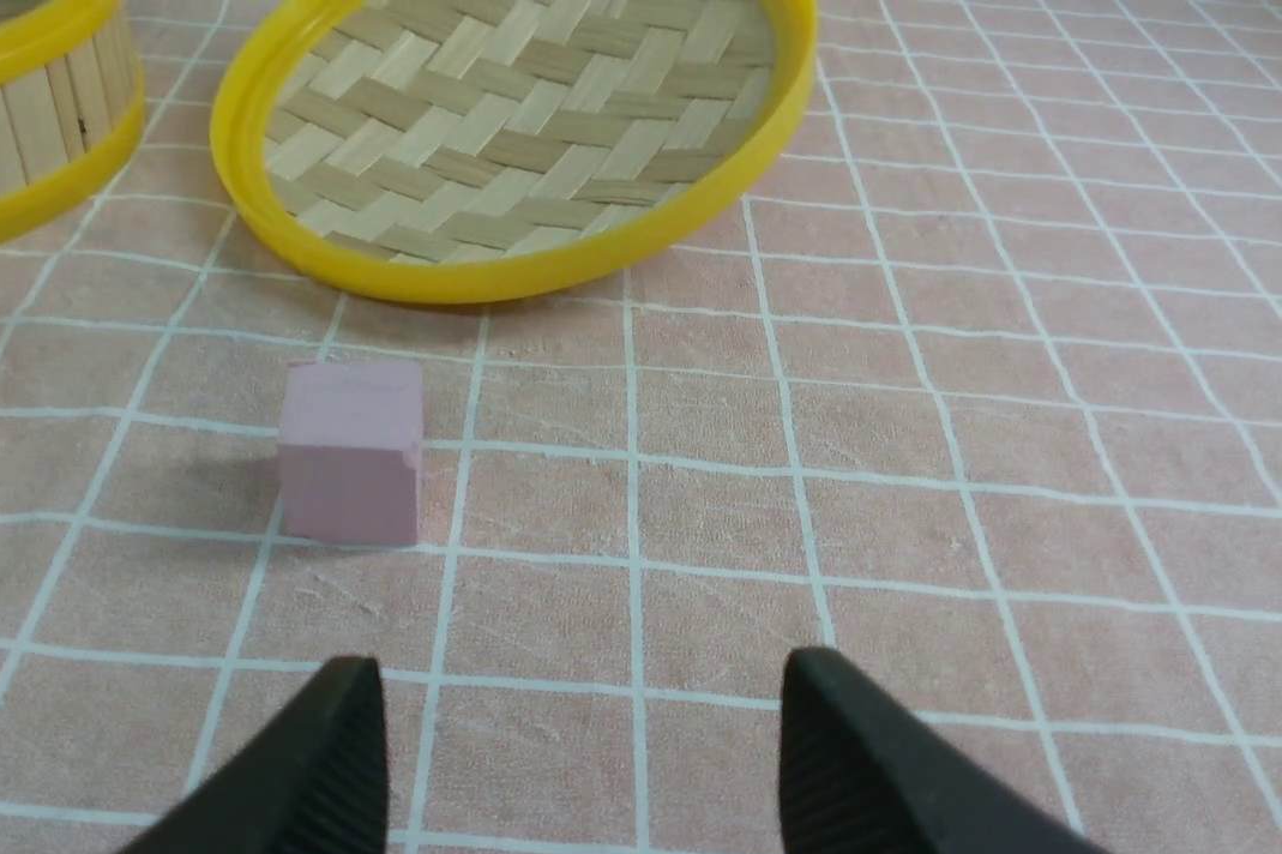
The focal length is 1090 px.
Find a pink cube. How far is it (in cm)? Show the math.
Pixel: (351, 412)
Edges: (350, 362), (350, 543)
Apparent size = 543 - 362 = 181 px
Physical size: about 4.7 cm
Distance = focal length * physical size / apparent size = 1090 * 4.7 / 181 = 28.3 cm
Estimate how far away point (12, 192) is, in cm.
37.4
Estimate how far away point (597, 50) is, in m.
0.427
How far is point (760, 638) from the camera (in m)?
0.271
